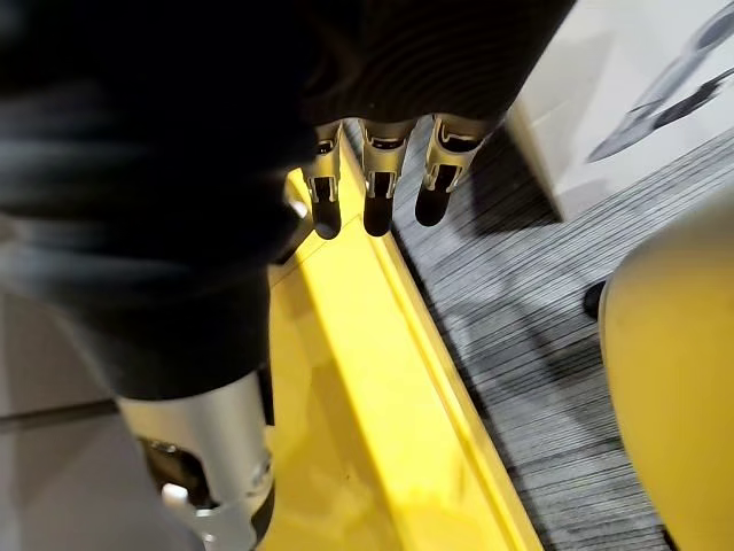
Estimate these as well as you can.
Question: The surface at (422,416) from the surface at (567,413), distance? Answer in centimetres.
Answer: 24.6cm.

Question: What is the distance between the camera and the surface at (359,109)? Answer in centimetres.
Answer: 6.5cm.

Question: Need depth of the surface at (537,519) from the camera. Answer in centimetres.
Answer: 54.3cm.

